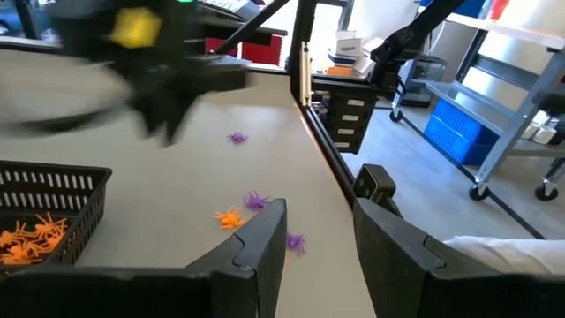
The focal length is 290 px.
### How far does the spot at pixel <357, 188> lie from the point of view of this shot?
14.2 in

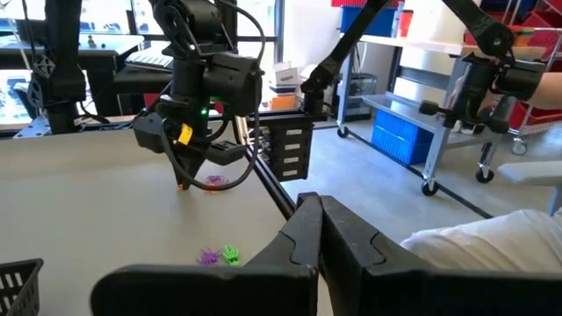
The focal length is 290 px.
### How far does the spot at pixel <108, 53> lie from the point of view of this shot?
35.1 in

